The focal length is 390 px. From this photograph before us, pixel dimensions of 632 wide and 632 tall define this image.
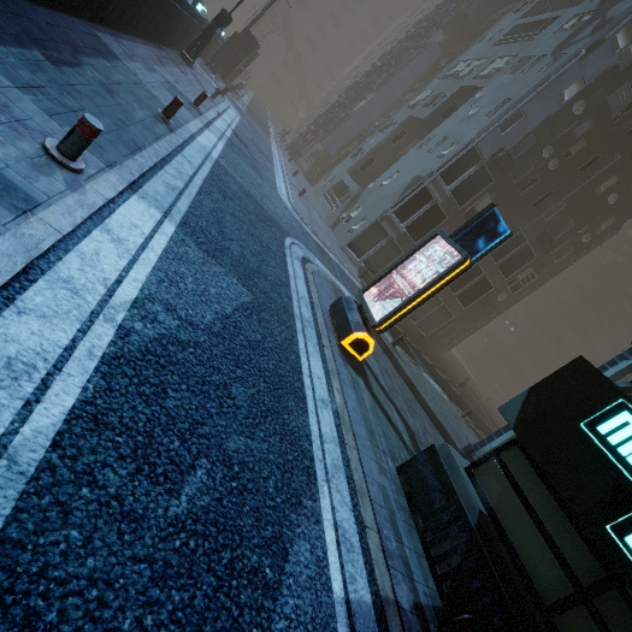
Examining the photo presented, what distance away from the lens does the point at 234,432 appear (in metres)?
3.97

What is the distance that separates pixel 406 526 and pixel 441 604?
3.13 ft

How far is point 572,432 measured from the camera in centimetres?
520

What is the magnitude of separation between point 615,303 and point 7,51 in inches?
2256

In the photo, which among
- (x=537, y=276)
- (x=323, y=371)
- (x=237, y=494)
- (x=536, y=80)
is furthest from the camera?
(x=537, y=276)

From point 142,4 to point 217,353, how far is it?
40.0 feet

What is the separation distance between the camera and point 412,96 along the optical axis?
29.7 metres

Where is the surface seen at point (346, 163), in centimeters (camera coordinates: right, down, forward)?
(244, -1221, 3023)

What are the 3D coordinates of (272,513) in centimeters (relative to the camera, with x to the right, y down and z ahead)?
(-40, 183, 367)

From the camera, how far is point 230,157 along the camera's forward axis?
12771mm

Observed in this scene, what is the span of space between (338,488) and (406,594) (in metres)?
1.35

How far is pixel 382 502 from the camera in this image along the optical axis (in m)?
5.49

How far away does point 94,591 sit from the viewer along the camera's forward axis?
2.19m

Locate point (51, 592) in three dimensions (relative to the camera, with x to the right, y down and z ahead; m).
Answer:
(-1.33, 1.39, 2.04)

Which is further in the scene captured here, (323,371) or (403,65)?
(403,65)

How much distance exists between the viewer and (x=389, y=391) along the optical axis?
9.69 meters

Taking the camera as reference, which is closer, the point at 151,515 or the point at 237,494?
the point at 151,515

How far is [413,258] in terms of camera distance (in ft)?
31.3

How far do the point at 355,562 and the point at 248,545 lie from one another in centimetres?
160

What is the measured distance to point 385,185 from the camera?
2195 cm

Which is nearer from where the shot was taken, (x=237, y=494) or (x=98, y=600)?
(x=98, y=600)

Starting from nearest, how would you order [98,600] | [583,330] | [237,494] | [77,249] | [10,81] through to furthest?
1. [98,600]
2. [237,494]
3. [77,249]
4. [10,81]
5. [583,330]

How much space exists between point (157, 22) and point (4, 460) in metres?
16.2
